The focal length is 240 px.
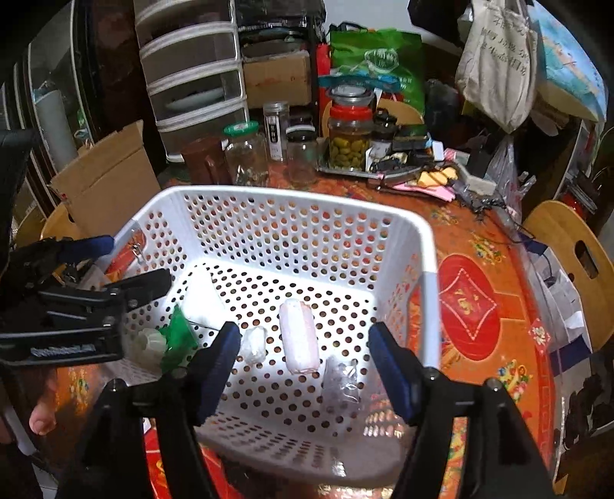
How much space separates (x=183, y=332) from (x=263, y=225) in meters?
0.151

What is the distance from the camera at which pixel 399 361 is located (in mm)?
86

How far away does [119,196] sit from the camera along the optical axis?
0.370 m

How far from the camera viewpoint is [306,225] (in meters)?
0.245

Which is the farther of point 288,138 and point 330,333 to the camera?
point 288,138

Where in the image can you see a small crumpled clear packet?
(254, 344)

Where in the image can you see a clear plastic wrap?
[341,380]

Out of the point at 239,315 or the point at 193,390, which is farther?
the point at 239,315

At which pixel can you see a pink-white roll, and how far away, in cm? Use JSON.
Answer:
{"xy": [297, 337], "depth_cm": 22.0}

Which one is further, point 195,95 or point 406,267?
point 195,95

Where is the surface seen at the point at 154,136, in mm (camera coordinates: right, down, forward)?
(-665, -570, 778)

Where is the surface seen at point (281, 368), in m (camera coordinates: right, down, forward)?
(-0.023, 0.105, 0.222)

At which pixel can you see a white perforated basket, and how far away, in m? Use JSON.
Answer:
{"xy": [292, 195], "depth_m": 0.223}

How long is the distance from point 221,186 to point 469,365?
0.358 metres

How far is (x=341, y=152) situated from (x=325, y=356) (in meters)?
0.395

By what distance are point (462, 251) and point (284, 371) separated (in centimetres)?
32.8

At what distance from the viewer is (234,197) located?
0.245 m

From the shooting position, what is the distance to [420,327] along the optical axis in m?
0.131

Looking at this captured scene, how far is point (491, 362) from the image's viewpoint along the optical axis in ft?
0.681

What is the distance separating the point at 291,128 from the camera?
0.466 meters

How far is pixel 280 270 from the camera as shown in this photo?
0.299 meters
